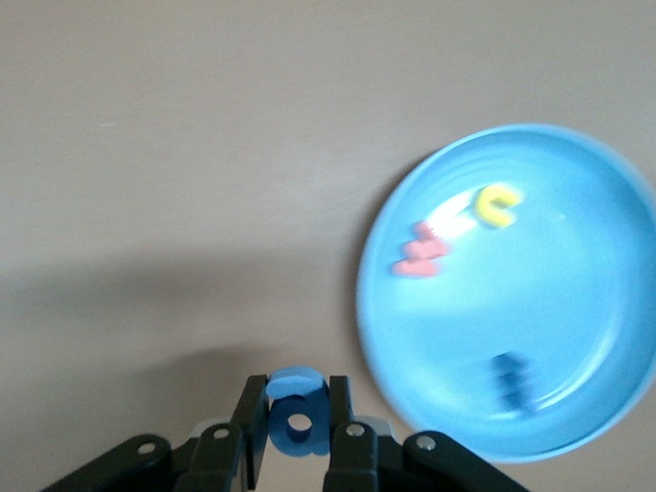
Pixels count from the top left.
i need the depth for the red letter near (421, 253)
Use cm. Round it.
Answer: Depth: 25 cm.
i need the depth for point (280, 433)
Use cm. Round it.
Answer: Depth: 14 cm.
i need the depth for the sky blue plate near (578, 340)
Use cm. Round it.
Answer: Depth: 27 cm.
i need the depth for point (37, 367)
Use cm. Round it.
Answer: Depth: 23 cm.
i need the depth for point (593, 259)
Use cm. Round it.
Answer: Depth: 27 cm.
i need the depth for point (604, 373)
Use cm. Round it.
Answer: Depth: 26 cm.
